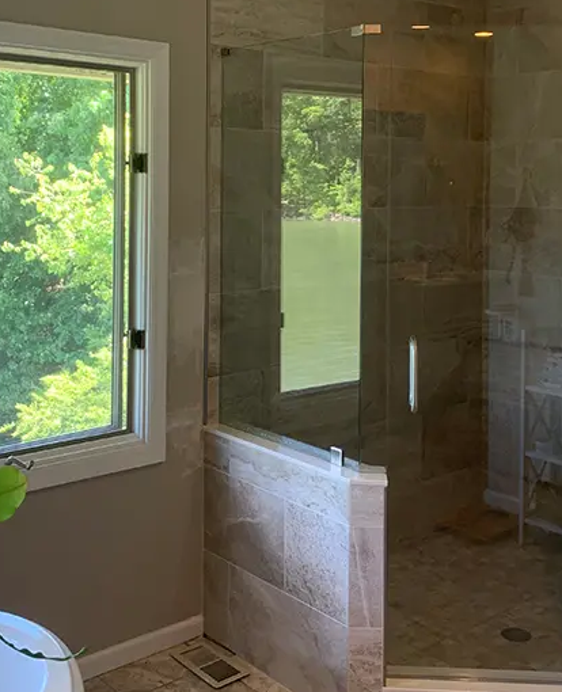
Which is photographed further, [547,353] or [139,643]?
[547,353]

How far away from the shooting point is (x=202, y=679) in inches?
133

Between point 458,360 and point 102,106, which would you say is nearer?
point 102,106

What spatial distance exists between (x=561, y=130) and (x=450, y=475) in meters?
1.60

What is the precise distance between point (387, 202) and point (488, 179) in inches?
27.3

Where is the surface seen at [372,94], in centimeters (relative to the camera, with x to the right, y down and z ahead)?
(36, -100, 367)

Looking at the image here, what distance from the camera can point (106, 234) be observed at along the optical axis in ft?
10.9

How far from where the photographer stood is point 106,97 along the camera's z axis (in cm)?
325

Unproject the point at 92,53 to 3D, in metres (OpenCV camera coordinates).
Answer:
(-0.62, -0.97, 3.10)

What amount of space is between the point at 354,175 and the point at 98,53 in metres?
1.08

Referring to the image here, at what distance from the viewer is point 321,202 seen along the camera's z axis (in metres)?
3.56

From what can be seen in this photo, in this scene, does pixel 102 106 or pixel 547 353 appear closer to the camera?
pixel 102 106

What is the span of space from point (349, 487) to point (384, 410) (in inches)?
34.6

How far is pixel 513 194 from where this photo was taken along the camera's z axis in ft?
13.7

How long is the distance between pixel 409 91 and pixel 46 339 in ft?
5.85

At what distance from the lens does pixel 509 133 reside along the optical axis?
413cm

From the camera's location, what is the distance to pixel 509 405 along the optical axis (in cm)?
434

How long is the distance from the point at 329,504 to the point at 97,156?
1417 mm

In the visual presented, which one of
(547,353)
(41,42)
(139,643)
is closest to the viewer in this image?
(41,42)

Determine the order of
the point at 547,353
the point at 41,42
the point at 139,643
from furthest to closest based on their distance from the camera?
the point at 547,353 → the point at 139,643 → the point at 41,42

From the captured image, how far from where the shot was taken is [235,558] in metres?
3.52

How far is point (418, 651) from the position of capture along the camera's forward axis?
127 inches

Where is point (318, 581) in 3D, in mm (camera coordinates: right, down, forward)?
(123, 761, 3141)
